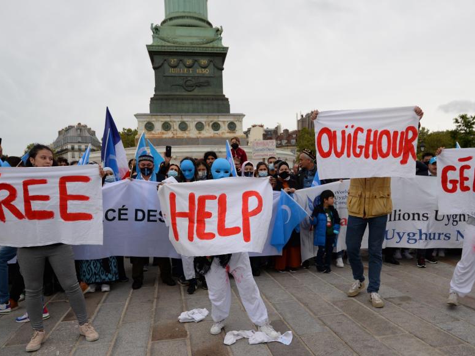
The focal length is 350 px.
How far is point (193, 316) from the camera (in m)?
3.914
